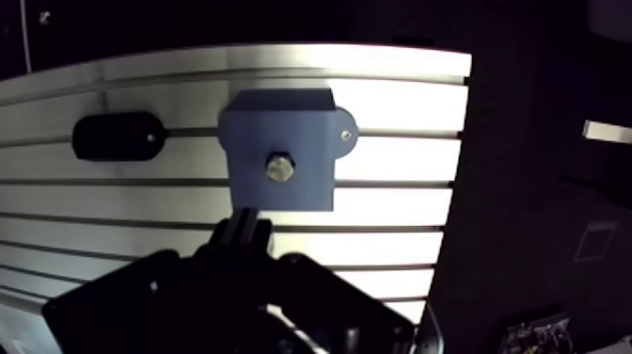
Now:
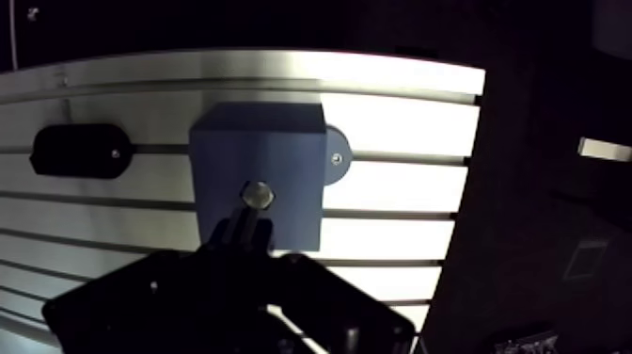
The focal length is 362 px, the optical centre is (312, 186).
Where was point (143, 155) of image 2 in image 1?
[175, 138]
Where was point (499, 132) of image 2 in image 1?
[505, 116]
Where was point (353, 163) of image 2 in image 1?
[359, 138]
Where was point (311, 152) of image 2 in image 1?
[324, 131]
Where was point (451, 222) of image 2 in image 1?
[450, 190]
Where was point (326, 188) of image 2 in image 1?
[337, 161]
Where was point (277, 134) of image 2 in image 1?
[296, 112]
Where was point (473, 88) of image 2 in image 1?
[460, 70]
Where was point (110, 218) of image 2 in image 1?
[144, 197]
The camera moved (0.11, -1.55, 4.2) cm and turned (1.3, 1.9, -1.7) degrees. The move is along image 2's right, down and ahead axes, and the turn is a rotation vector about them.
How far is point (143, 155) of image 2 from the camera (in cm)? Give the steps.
In image 1: (175, 138)
Lens distortion: too large to triangulate
Estimated depth ≈ 26.4 cm
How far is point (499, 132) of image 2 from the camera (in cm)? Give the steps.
In image 1: (505, 116)
Lens distortion: too large to triangulate
Estimated depth ≈ 124.0 cm
